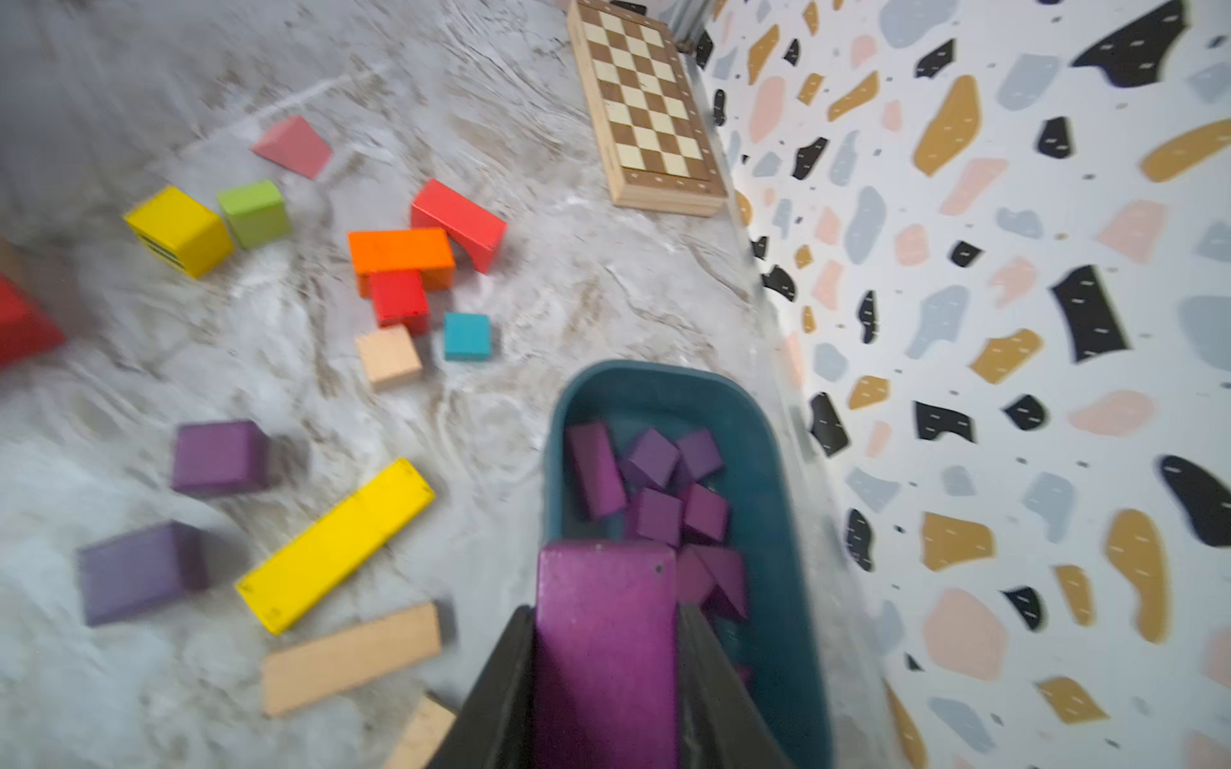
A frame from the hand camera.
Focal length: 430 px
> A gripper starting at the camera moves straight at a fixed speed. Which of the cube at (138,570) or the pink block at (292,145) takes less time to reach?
the cube
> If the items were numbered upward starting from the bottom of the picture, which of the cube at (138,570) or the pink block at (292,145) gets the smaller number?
the cube
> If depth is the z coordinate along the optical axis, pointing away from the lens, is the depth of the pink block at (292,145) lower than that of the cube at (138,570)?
no
